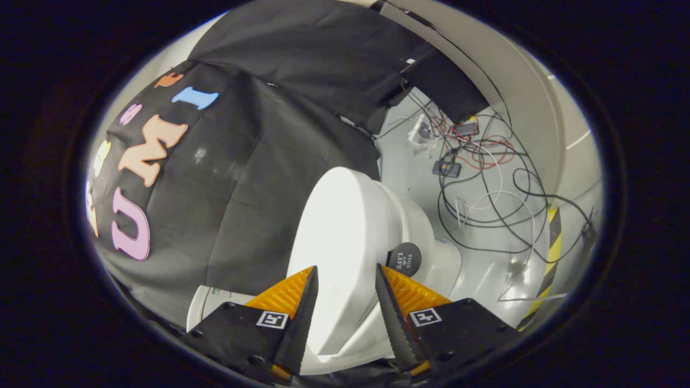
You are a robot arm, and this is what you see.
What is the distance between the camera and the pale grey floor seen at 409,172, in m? That's 1.048 m.
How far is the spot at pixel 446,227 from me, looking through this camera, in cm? Roughly 68.2 cm from the viewpoint.
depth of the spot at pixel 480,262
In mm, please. It's roughly 476 mm from the lens.
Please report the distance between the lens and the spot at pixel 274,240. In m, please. Depth: 0.692 m.
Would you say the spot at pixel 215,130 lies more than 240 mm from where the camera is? Yes
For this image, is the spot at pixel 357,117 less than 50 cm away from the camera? No
